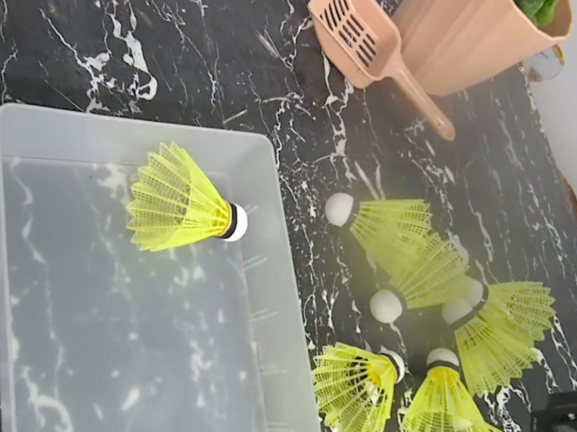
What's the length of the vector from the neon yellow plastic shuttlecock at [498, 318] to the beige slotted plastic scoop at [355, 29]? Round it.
30 centimeters
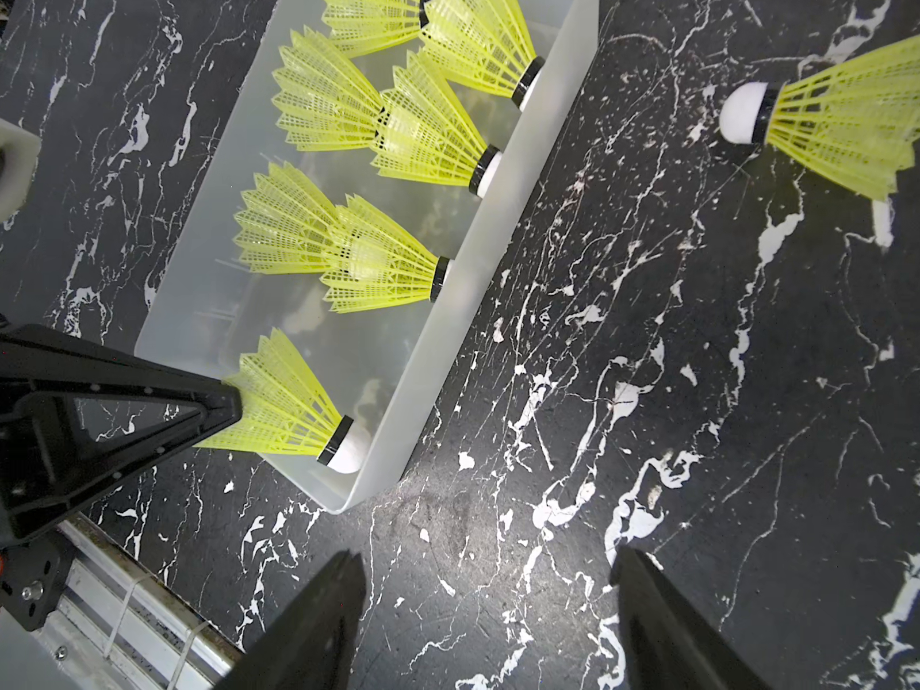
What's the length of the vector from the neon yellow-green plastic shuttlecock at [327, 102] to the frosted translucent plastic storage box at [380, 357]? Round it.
14 centimeters
